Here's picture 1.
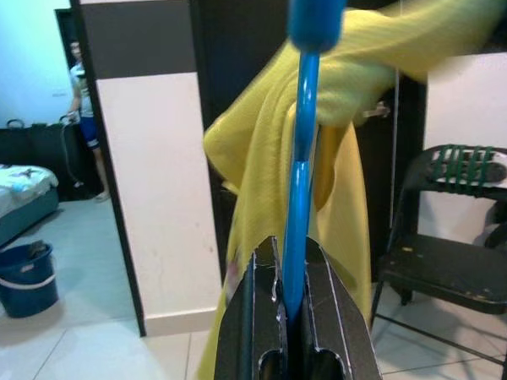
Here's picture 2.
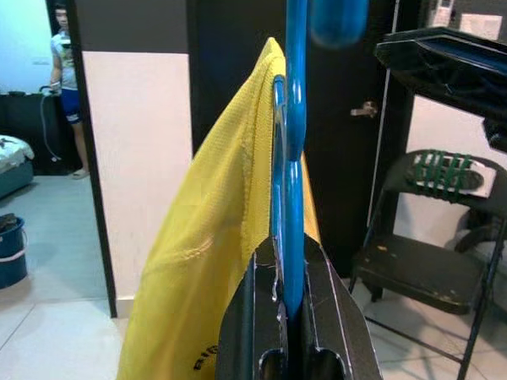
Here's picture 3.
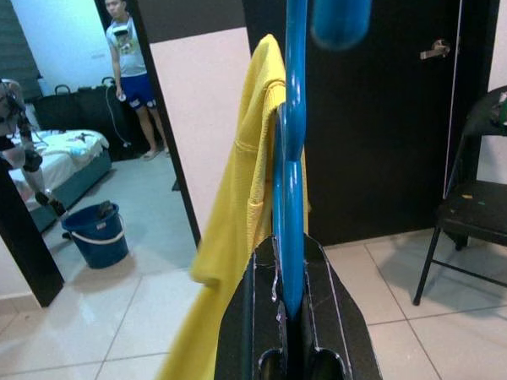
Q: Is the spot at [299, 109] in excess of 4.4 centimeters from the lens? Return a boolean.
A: true
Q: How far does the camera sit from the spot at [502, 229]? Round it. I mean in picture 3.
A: about 87 centimeters
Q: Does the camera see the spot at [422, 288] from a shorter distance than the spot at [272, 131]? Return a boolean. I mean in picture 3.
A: false
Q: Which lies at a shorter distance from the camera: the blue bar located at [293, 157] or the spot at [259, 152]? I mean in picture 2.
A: the blue bar located at [293, 157]
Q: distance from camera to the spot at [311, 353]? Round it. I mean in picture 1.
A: about 7 centimeters
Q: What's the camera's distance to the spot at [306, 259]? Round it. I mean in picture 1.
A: about 9 centimeters
